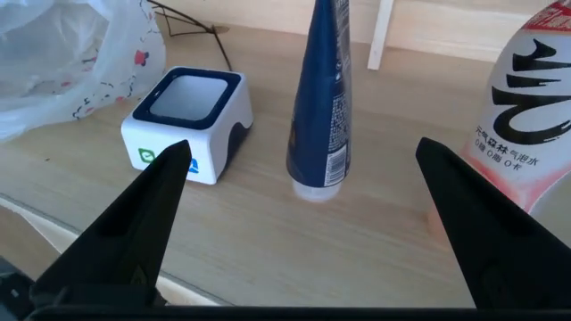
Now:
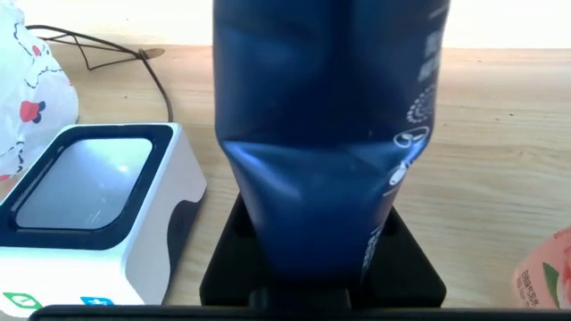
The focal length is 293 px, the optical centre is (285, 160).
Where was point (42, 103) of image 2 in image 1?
[147, 53]
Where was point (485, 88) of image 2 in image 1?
[477, 91]
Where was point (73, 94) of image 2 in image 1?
[164, 50]
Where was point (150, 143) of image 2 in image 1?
[226, 82]
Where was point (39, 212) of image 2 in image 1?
[162, 109]
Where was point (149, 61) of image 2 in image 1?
[218, 35]
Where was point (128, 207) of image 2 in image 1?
[212, 113]
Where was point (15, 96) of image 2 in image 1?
[131, 46]
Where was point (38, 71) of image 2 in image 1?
[147, 31]
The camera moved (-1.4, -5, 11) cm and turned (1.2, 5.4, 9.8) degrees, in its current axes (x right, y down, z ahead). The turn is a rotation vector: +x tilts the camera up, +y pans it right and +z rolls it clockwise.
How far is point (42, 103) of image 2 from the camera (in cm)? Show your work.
In image 1: (147, 53)
Lens distortion: small
Without the rotation = (147, 53) rotated by (-1.2, -5.4, -9.8) degrees = (96, 83)
Parallax in x = 96 - 42 = 54 px
Pixels from centre = 96 - 285 = -189 px
Depth = (focal length * move right - pixels from centre * move ahead) / parallax = (293 * (-1.4) - (-189) * 11) / 54 = (-410.2 - (-2079)) / 54 = 1668.8 / 54 = 30.9 cm
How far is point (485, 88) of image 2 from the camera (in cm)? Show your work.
In image 1: (477, 91)
Lens distortion: small
Without the rotation = (477, 91) rotated by (-1.2, -5.4, -9.8) degrees = (426, 73)
Parallax in x = 426 - 485 = -59 px
Pixels from centre = 426 - 285 = 141 px
Depth = (focal length * move right - pixels from centre * move ahead) / parallax = (293 * (-1.4) - 141 * 11) / (-59) = (-410.2 - 1551) / (-59) = -1961.2 / (-59) = 33.2 cm
